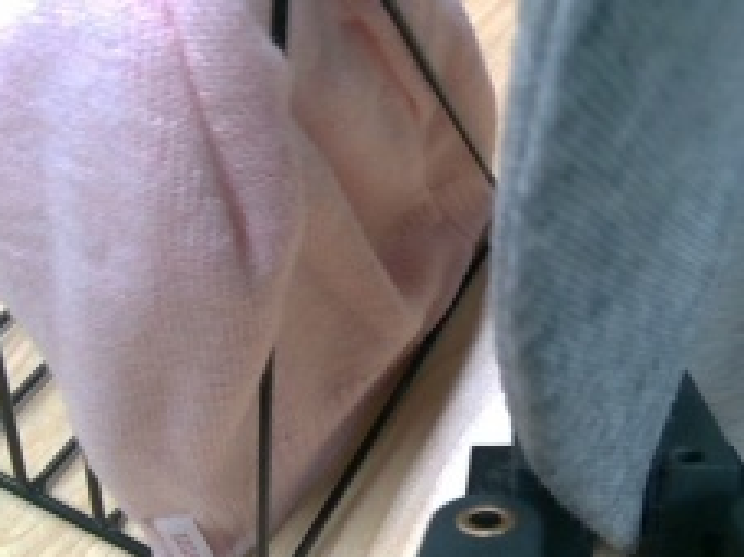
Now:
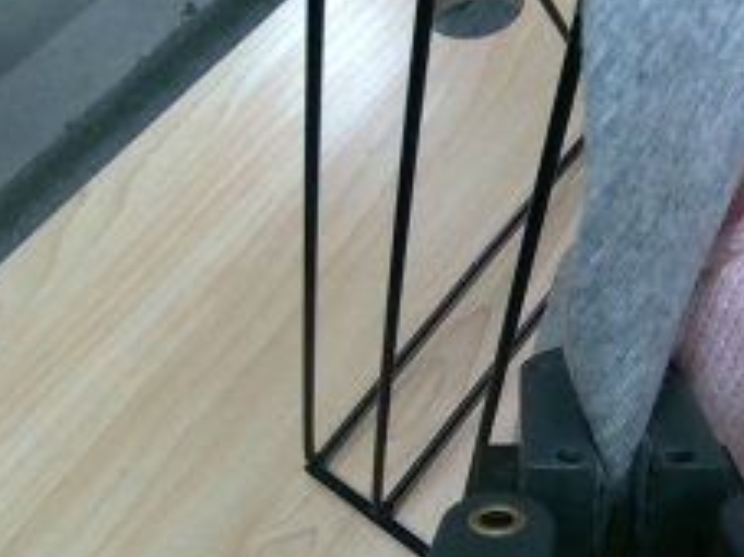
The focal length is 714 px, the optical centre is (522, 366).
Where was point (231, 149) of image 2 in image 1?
out of view
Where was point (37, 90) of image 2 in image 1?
out of view
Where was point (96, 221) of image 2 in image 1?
out of view
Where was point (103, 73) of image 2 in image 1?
out of view
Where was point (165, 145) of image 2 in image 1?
out of view
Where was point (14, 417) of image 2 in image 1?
out of view
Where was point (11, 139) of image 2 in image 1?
out of view
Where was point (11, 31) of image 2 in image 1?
out of view
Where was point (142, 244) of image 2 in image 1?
out of view
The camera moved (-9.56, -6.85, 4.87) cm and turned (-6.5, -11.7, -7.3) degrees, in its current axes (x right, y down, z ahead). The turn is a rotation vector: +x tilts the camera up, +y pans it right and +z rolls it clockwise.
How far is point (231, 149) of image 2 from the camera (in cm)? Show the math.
Match in image 1: out of view, so can't triangulate
Depth ≈ 30.9 cm
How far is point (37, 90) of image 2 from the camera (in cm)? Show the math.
Match in image 1: out of view, so can't triangulate
Depth ≈ 117.9 cm
